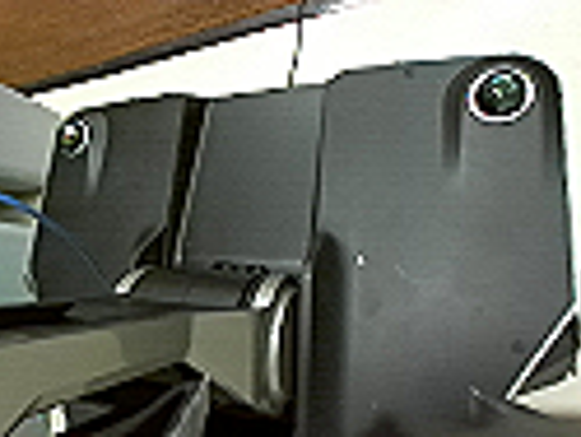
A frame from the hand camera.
Operator: Who is nearer to the camera, the point at (x=462, y=211) or the point at (x=127, y=53)?
A. the point at (x=462, y=211)
B. the point at (x=127, y=53)
Robot: A
Operator: Who is nearer to the camera, the point at (x=165, y=202) or the point at (x=118, y=337)?
A. the point at (x=165, y=202)
B. the point at (x=118, y=337)
Robot: B
Operator: Who is nearer to the camera, the point at (x=443, y=225) or the point at (x=225, y=248)?
A. the point at (x=443, y=225)
B. the point at (x=225, y=248)
Robot: A
